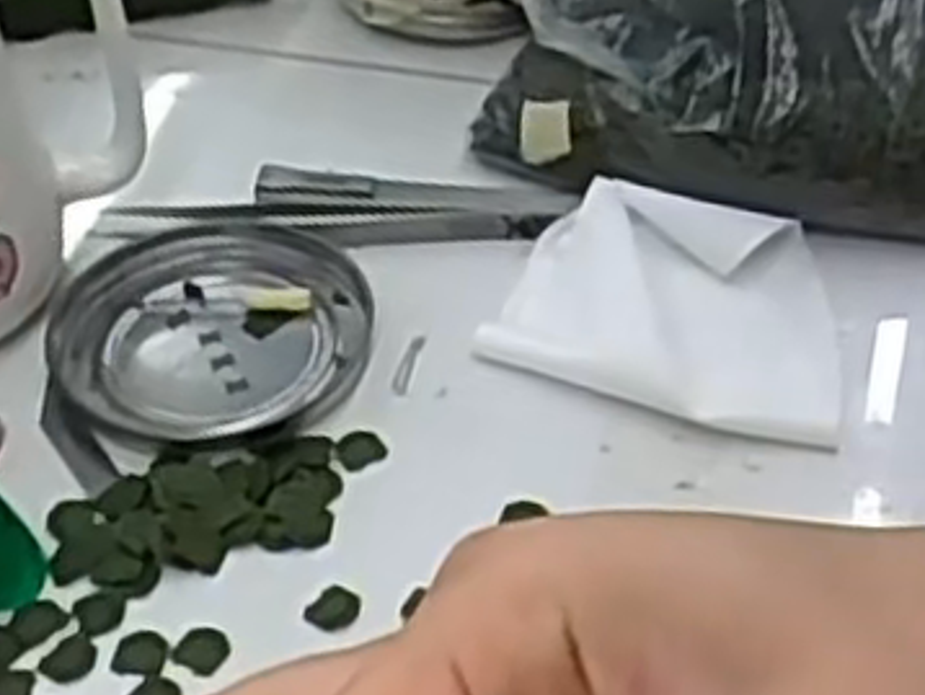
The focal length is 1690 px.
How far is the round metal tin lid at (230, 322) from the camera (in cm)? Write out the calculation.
Opposite edges: (44, 334), (372, 334)
Physical span: about 8.3 cm
Span in the image = 372 - 44 = 328 px
Distance from the camera = focal length * physical span / span in the image = 1690 * 8.3 / 328 = 42.8 cm
